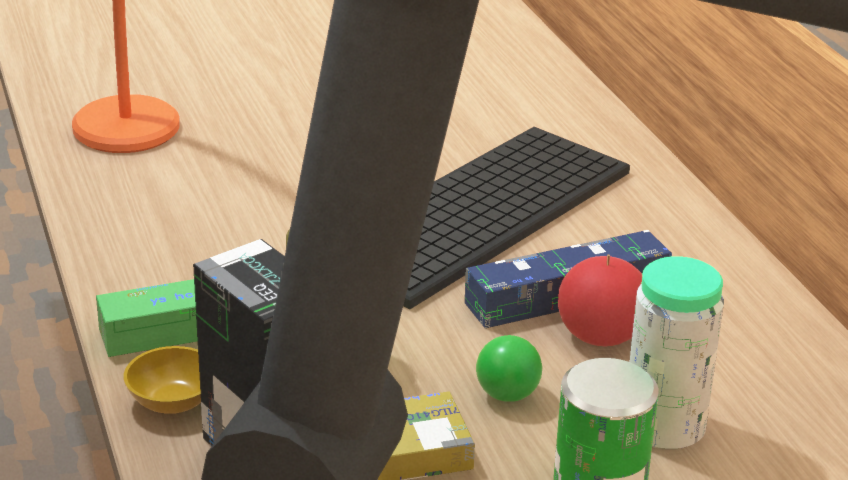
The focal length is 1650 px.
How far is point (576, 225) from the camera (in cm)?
167.0
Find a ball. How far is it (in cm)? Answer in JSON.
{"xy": [509, 368], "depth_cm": 137.8}
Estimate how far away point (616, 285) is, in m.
1.445
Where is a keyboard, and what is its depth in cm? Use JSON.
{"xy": [503, 204], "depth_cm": 166.9}
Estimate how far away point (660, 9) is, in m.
2.009
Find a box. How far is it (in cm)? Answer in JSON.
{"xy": [431, 440], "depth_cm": 132.1}
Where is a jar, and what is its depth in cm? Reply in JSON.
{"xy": [678, 344], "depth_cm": 130.0}
